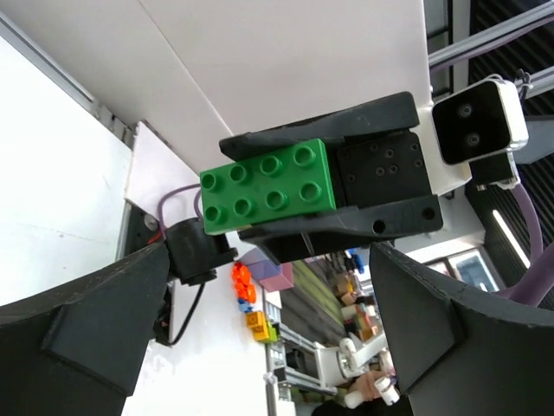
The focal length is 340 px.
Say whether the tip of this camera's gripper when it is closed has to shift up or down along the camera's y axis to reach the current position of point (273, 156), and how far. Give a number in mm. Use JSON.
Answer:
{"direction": "up", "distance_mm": 41}

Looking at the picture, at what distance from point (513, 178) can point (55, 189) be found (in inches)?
18.57

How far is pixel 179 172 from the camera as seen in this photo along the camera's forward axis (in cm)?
71.8

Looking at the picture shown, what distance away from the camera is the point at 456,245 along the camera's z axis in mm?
4590

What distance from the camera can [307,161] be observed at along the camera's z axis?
146 mm

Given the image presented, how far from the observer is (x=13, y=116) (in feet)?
1.300

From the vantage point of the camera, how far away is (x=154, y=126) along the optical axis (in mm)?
667

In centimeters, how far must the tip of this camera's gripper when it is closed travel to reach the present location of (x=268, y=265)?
71.9

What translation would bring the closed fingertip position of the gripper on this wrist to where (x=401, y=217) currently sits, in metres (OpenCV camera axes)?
(0.073, -0.013, 0.038)

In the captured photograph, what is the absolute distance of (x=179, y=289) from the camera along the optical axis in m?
0.581

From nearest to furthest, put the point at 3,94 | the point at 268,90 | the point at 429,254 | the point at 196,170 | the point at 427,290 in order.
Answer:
the point at 427,290, the point at 3,94, the point at 268,90, the point at 196,170, the point at 429,254

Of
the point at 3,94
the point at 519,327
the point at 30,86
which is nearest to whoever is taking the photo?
the point at 519,327

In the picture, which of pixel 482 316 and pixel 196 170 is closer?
pixel 482 316

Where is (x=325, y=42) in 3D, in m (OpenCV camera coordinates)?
(0.081, -0.303, 0.599)

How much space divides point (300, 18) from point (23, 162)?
0.454 meters

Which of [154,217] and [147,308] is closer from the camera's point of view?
[147,308]

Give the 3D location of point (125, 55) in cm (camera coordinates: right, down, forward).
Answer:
(-25.0, -25.5, 54.3)

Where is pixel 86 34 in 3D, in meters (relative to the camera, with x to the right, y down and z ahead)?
(-0.292, -0.270, 0.506)

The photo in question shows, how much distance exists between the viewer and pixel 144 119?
2.121ft

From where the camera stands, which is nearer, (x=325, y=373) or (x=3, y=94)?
(x=3, y=94)

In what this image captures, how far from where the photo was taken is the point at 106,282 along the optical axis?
0.326ft

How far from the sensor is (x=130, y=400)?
0.410 metres

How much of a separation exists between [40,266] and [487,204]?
5.047 m

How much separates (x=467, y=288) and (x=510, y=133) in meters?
0.142

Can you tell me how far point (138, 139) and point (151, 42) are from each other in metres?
0.168

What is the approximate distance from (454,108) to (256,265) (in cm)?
70.1

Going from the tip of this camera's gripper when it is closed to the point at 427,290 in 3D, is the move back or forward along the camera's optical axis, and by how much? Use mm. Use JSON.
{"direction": "back", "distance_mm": 58}
